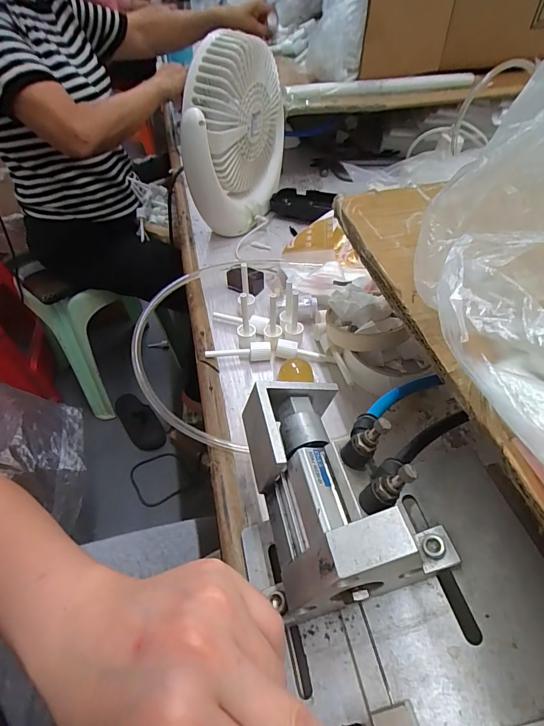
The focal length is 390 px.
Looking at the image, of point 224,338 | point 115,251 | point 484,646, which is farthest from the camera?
point 115,251

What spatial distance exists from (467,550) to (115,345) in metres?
1.425

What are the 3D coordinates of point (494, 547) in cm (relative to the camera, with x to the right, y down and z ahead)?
(12.1, 10.0, 21.3)

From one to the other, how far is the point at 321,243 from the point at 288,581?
36.9cm

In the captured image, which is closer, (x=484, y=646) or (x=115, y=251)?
(x=484, y=646)

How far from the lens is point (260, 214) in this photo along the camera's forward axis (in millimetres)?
552

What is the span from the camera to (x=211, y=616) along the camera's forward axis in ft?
0.491

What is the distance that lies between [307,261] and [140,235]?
61.4cm

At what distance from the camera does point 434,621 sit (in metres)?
0.202

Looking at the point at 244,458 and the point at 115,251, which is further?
the point at 115,251

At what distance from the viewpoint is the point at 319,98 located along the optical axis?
0.580 m

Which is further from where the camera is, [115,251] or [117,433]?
[117,433]

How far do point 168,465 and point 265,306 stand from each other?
0.809m

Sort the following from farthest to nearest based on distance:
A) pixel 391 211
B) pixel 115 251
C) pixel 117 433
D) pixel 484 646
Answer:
pixel 117 433
pixel 115 251
pixel 391 211
pixel 484 646

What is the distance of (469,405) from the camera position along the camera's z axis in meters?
0.182

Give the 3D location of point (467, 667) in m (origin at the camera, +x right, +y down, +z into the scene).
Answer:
(0.094, 0.146, 0.188)

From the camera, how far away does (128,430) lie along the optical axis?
1.142 metres

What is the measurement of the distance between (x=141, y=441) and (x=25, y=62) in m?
0.872

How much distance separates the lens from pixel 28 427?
0.650 metres

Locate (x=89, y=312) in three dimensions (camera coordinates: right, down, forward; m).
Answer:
(-0.455, -0.125, 0.974)

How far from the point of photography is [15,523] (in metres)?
0.241

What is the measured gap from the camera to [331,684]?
0.202m

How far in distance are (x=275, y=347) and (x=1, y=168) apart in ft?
4.751
